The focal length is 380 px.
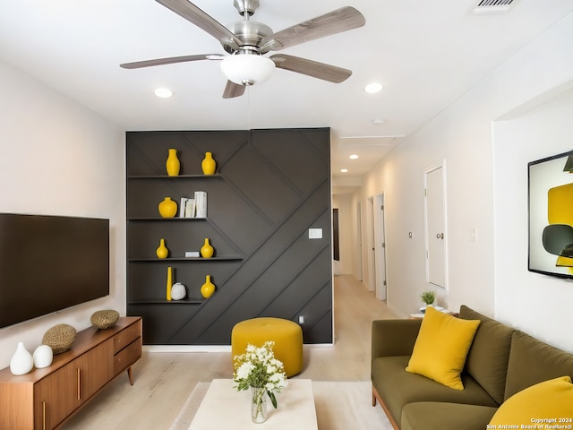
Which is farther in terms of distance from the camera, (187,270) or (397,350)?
(187,270)

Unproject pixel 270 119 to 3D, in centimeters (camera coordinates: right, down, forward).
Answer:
(-18, -108, 432)

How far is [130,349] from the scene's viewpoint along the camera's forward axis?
3.59 m

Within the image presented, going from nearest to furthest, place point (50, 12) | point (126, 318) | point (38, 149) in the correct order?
1. point (50, 12)
2. point (38, 149)
3. point (126, 318)

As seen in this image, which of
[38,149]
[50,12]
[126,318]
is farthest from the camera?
[126,318]

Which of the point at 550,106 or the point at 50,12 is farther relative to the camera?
the point at 550,106

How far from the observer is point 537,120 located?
2.70 metres

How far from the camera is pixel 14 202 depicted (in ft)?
9.25

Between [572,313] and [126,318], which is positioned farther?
[126,318]

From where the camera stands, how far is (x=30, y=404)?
2273 mm

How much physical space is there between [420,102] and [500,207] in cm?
136

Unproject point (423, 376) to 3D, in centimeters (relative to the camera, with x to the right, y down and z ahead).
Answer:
(91, 107, 252)

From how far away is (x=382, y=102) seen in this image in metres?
3.77

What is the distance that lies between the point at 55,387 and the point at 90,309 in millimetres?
1332

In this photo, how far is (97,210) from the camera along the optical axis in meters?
3.98

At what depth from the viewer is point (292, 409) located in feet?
7.64

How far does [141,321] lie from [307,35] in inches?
127

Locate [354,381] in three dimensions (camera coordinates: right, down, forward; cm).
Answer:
(65, 158, 362)

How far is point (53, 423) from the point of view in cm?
245

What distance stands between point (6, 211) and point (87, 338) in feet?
3.92

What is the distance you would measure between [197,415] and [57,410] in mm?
999

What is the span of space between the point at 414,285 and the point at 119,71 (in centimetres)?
429

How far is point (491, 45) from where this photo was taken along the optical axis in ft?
8.44
